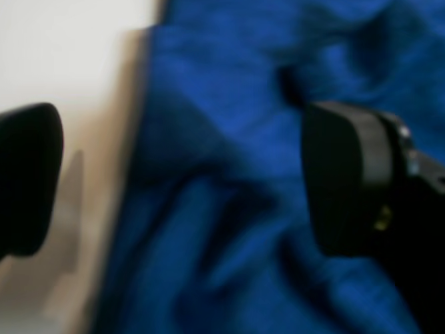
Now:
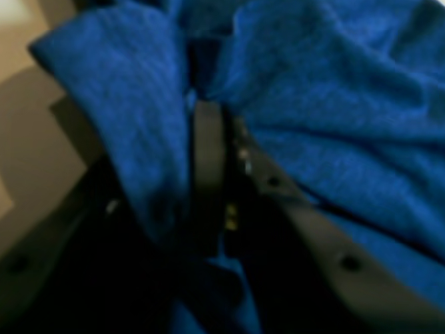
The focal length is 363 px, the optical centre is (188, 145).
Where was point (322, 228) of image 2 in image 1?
on the gripper
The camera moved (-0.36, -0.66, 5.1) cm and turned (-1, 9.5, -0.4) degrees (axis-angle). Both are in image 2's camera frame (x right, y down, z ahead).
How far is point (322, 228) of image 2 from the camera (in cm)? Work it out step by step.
Match in image 1: it moves with the camera, so can't triangulate
Depth by eye ≈ 7.1 cm
